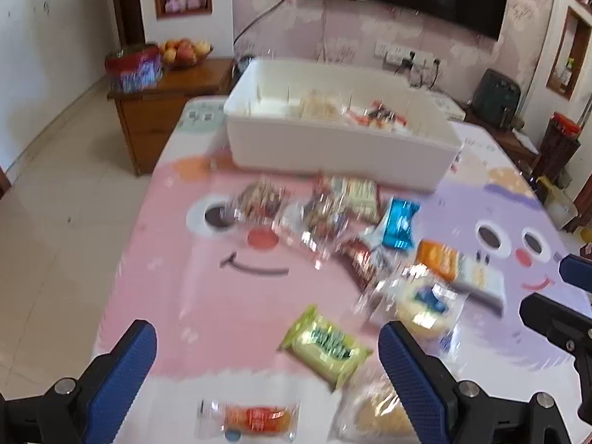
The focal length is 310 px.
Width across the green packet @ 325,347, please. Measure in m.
Somewhere near 0.042 m.

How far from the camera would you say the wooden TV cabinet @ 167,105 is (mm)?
About 1110 mm.

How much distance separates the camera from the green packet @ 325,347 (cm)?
23.4 cm or so.

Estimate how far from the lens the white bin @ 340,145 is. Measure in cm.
Roughly 34.3 cm from the viewpoint.

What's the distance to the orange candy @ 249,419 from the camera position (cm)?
The orange candy @ 249,419 sits about 19.5 cm away.

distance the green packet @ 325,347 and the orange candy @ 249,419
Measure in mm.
84 mm

